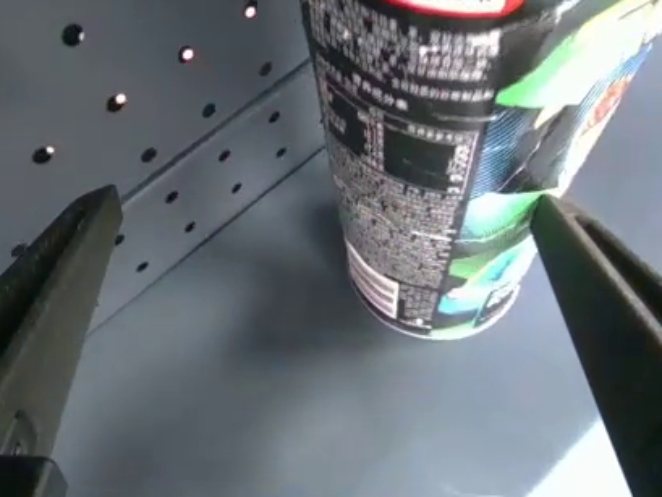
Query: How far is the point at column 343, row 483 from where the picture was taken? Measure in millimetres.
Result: 179 millimetres
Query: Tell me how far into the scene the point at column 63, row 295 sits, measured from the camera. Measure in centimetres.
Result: 9.1 centimetres
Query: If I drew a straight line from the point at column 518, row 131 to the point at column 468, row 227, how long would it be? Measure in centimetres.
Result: 3.0 centimetres
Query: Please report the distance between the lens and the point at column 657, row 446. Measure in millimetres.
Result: 87 millimetres
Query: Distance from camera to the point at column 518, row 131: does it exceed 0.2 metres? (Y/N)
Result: N
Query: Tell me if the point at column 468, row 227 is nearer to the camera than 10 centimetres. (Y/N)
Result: N
